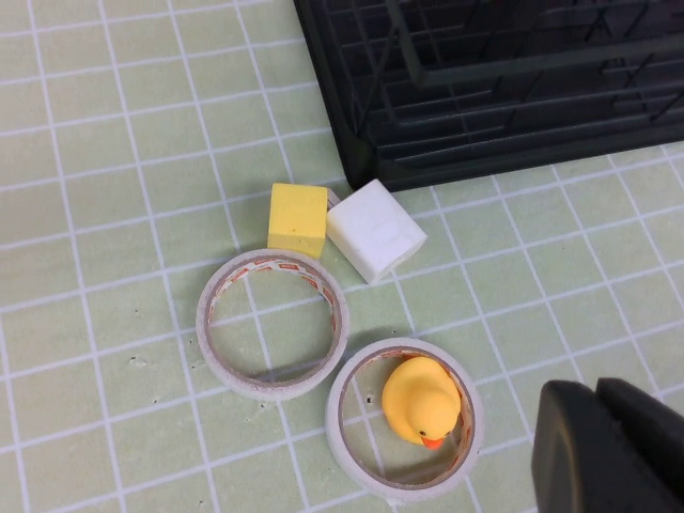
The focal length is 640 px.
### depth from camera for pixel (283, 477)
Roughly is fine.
0.38 metres

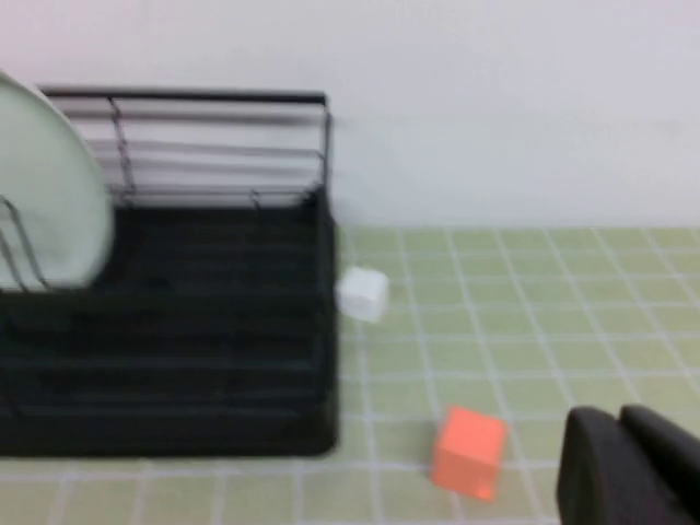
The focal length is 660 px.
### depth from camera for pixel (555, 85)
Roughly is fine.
0.64 metres

